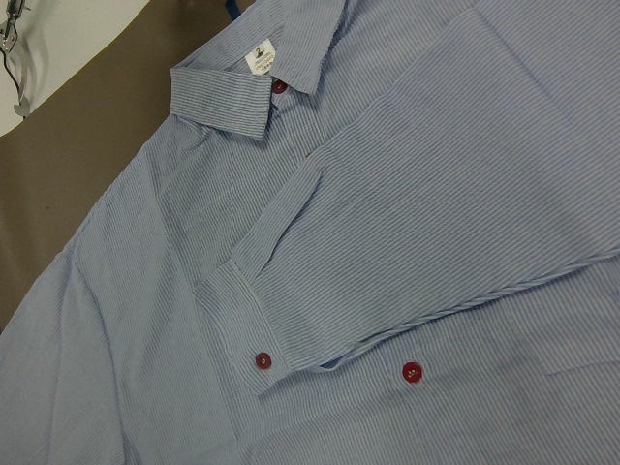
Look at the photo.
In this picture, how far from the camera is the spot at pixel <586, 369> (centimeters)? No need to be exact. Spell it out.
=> Twenty-five centimetres
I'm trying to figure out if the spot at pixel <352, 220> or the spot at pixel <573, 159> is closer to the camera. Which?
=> The spot at pixel <573, 159>
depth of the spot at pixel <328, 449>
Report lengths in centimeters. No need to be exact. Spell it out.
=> Thirty-one centimetres
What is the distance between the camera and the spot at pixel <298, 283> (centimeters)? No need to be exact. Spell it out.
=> Thirty-four centimetres
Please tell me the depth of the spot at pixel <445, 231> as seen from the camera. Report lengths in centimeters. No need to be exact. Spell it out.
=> Twenty-nine centimetres
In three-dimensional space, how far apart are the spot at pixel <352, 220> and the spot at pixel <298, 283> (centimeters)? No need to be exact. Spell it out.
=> Six centimetres
